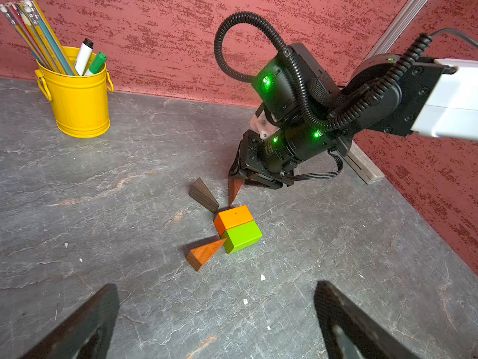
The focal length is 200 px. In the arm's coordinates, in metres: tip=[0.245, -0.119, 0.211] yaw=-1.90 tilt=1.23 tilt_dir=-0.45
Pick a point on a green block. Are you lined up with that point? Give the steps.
Green block: at (241, 236)
Going straight down, the gripper lands at: (164, 343)
Error right in the picture ≈ 0.099 m
Error up in the picture ≈ 0.130 m
Picture right, in the arm's axes = (cos(yaw), sin(yaw)) = (cos(-1.90), sin(-1.90)) = (-0.323, -0.946)
Picture up, in the arm's axes = (-sin(yaw), cos(yaw)) = (0.946, -0.323)
Move = error right · picture right + error up · picture up = 0.099 · (-0.323, -0.946) + 0.130 · (0.946, -0.323) = (0.091, -0.136) m
Target = tip + move = (0.245, -0.119) + (0.091, -0.136) = (0.336, -0.255) m
Distance to move = √(0.091² + (-0.136)²) = 0.164 m
Lined up (within 0.02 m)? 0.164 ≥ 0.02, so no
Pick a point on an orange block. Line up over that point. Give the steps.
Orange block: at (233, 217)
Going straight down, the gripper lands at: (164, 343)
Error right in the picture ≈ 0.086 m
Error up in the picture ≈ 0.160 m
Picture right, in the arm's axes = (cos(yaw), sin(yaw)) = (cos(-1.90), sin(-1.90)) = (-0.323, -0.946)
Picture up, in the arm's axes = (-sin(yaw), cos(yaw)) = (0.946, -0.323)
Move = error right · picture right + error up · picture up = 0.086 · (-0.323, -0.946) + 0.160 · (0.946, -0.323) = (0.124, -0.133) m
Target = tip + move = (0.245, -0.119) + (0.124, -0.133) = (0.369, -0.252) m
Distance to move = √(0.124² + (-0.133)²) = 0.182 m
Lined up already (within 0.02 m)? 0.182 ≥ 0.02, so no
